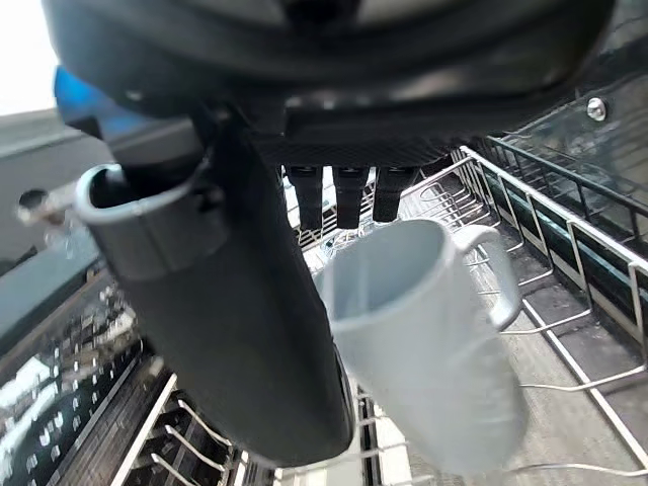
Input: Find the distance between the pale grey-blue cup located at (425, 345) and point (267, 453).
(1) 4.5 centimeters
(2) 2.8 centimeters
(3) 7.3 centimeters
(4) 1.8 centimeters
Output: (3)
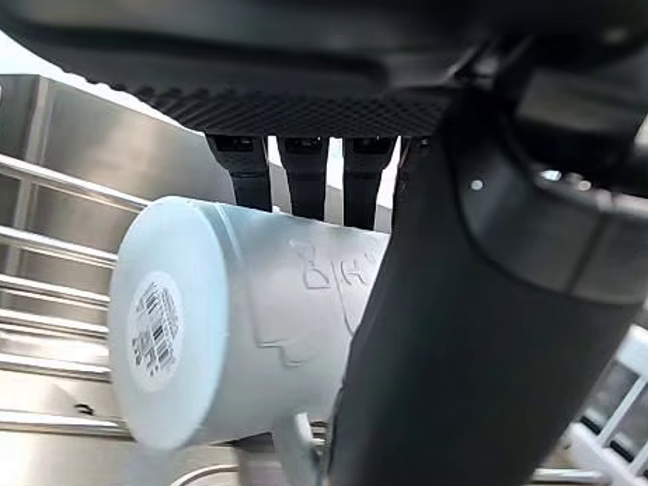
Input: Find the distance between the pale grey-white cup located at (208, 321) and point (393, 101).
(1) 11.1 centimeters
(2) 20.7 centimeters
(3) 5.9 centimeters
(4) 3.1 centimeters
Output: (3)
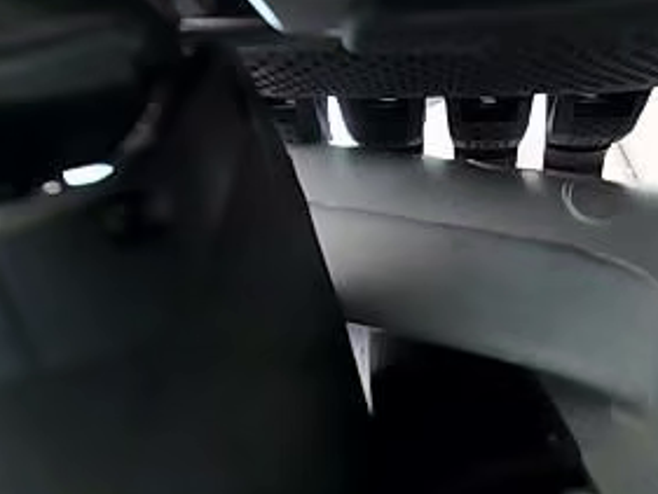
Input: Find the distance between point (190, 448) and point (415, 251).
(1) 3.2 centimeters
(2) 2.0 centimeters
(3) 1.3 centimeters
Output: (1)
